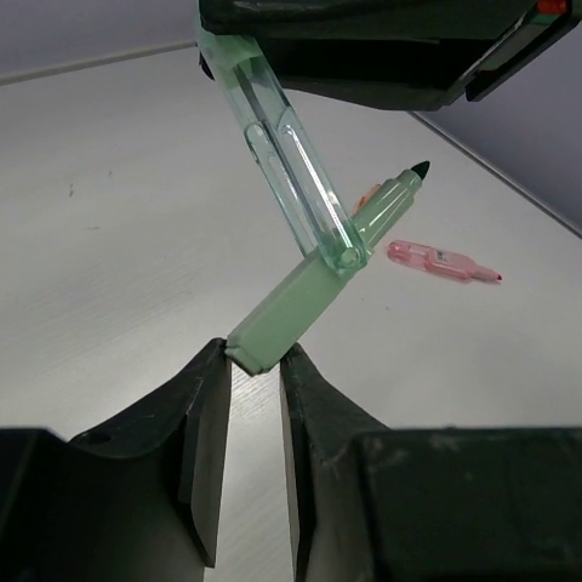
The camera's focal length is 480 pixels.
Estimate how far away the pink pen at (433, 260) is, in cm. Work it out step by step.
Physical span ≈ 11.9 cm
Edge pixels: (387, 248), (501, 278)
Span in the image = √((501 - 387)² + (278 - 248)²) = 118 px
Distance = focal length × physical span / span in the image = 480 × 11.9 / 118 = 48.4 cm
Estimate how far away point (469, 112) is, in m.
0.653
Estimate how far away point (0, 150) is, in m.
0.454
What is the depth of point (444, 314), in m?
0.437
